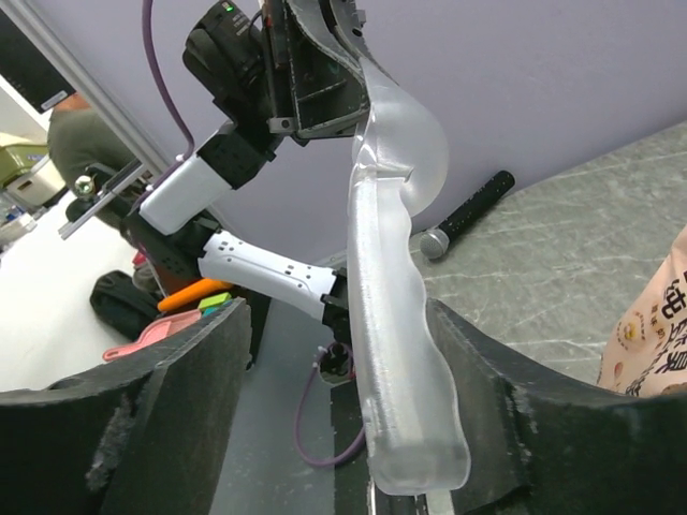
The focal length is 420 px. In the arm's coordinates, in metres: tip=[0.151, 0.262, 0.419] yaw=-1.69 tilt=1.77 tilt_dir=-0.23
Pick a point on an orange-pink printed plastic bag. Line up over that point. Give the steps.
Orange-pink printed plastic bag: pixel (649, 374)
Spot straight below the gripper: below the picture
Error right in the picture ~ 0.124 m
Error up in the picture ~ 0.071 m
Picture right, in the arm's axes = (cos(yaw), sin(yaw)) = (cos(-1.69), sin(-1.69)) = (-0.119, -0.993)
Picture up, in the arm's axes = (-sin(yaw), cos(yaw)) = (0.993, -0.119)
Move = error right * picture right + error up * picture up = 0.124 * (-0.119, -0.993) + 0.071 * (0.993, -0.119) = (0.056, -0.132) m
Goal = tip + move = (0.151, 0.262) + (0.056, -0.132) = (0.207, 0.130) m
Length of the move = sqrt(0.056**2 + (-0.132)**2) = 0.143 m
Lined up to begin with (within 0.02 m)? 0.143 >= 0.02, so no
